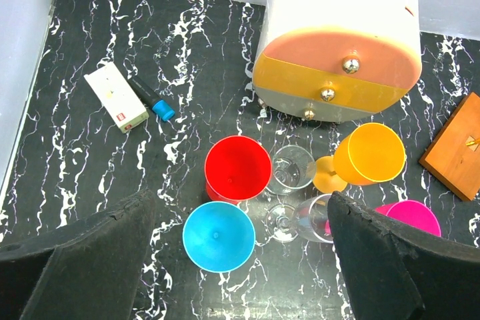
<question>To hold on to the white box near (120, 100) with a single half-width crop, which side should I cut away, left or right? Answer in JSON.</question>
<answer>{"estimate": "right"}</answer>
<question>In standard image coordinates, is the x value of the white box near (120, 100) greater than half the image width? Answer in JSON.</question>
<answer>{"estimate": "no"}</answer>
